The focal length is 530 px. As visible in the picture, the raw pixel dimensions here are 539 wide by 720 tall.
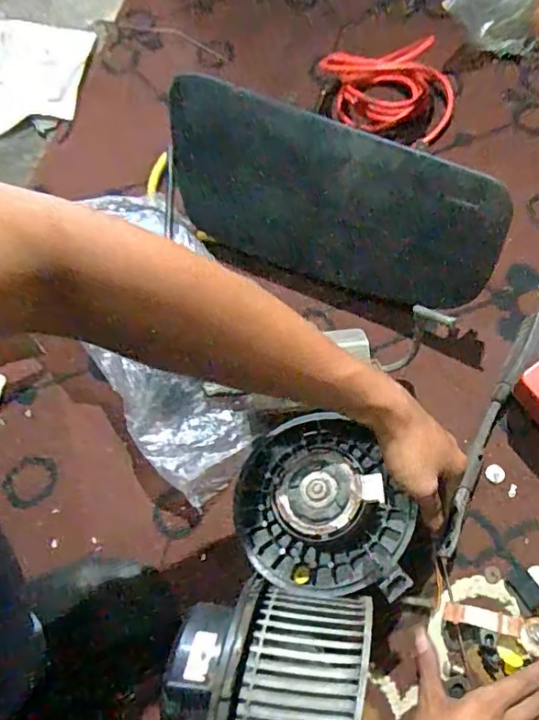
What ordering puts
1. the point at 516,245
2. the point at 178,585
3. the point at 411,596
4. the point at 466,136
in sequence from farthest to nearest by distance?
the point at 466,136 → the point at 516,245 → the point at 178,585 → the point at 411,596

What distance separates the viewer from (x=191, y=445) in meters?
0.558

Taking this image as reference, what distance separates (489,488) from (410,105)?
0.502 metres

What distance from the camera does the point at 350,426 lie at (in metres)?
0.462

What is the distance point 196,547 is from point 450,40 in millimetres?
714

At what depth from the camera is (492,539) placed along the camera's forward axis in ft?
1.584

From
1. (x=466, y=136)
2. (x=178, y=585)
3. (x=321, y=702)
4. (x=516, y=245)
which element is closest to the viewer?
(x=321, y=702)

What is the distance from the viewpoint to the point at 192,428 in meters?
0.565

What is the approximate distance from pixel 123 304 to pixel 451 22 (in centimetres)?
66.1

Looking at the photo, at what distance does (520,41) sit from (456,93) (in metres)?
0.124

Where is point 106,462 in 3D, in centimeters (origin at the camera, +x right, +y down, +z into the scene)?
(-16.5, 12.0, 62.4)

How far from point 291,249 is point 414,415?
297 millimetres

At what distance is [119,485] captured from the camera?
609 mm

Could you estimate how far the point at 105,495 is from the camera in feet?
1.993

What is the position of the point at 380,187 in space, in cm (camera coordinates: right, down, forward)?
(11.7, -16.5, 53.0)

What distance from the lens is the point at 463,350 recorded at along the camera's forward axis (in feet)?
1.898

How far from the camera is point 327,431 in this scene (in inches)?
18.43

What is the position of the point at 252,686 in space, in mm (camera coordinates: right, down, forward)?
(-9, 229, 353)

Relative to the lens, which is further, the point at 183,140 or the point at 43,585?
the point at 183,140

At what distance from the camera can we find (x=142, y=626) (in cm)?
52.3

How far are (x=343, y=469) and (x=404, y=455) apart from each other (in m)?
0.050

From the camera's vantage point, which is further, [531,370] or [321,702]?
[531,370]

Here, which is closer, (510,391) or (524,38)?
(510,391)
